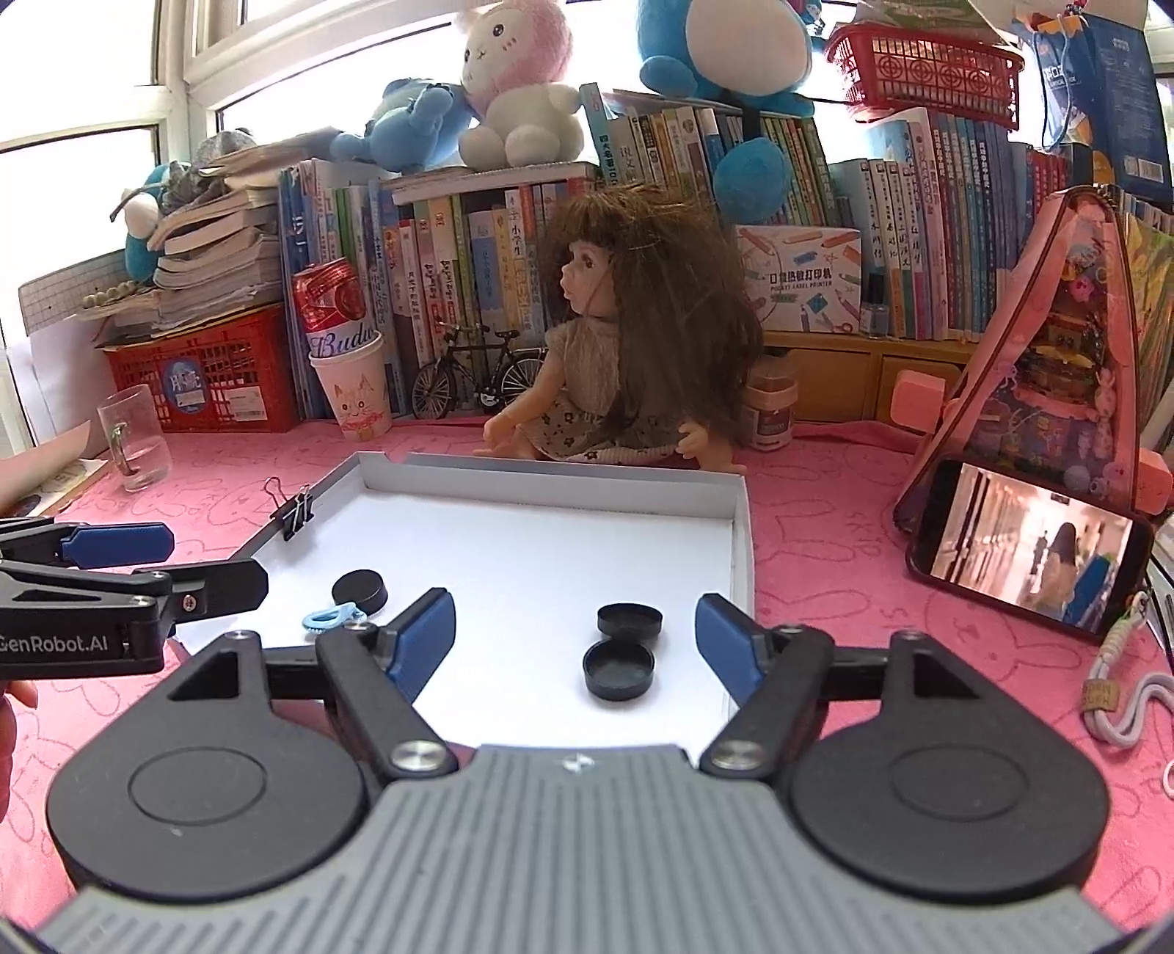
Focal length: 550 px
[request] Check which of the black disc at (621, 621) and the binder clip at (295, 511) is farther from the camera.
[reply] The binder clip
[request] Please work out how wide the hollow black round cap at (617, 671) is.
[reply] 3.3 centimeters
